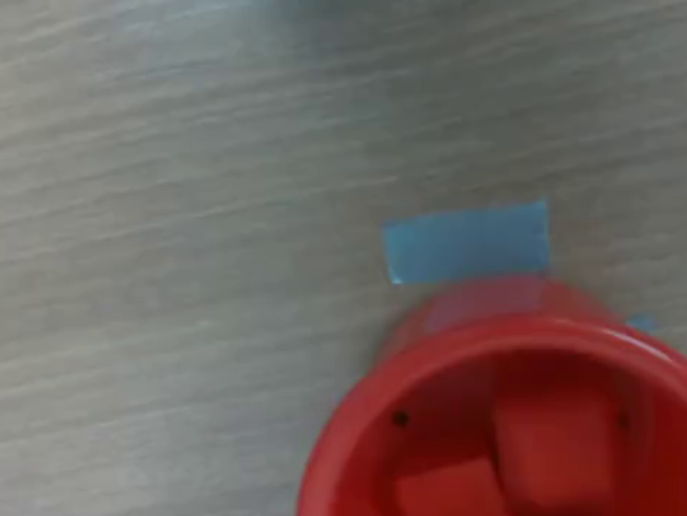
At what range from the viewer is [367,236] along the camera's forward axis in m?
0.241

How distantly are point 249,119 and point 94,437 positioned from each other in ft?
0.338

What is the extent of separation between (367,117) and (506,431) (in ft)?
0.306

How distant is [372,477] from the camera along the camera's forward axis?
23.0 cm

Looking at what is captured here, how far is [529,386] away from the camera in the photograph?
24.0 centimetres

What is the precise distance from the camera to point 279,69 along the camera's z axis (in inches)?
9.22

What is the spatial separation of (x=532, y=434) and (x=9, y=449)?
0.494 ft

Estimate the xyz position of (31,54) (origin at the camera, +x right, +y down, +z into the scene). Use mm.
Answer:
(-80, -52, 240)

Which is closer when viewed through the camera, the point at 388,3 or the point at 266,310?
the point at 388,3

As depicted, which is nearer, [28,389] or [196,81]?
[196,81]

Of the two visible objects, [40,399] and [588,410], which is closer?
[588,410]

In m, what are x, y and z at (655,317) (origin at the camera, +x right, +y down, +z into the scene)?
(0.084, 0.016, 0.237)

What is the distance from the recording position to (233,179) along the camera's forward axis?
241 millimetres

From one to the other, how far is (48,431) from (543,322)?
6.30 inches

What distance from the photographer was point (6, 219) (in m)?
0.250

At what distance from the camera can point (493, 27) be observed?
0.742ft

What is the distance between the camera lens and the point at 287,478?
25.9 cm

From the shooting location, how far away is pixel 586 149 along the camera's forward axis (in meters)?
0.230

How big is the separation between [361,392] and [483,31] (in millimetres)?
103

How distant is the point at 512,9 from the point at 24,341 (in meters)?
0.161

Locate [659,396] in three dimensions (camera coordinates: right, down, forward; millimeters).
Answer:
(81, 35, 224)
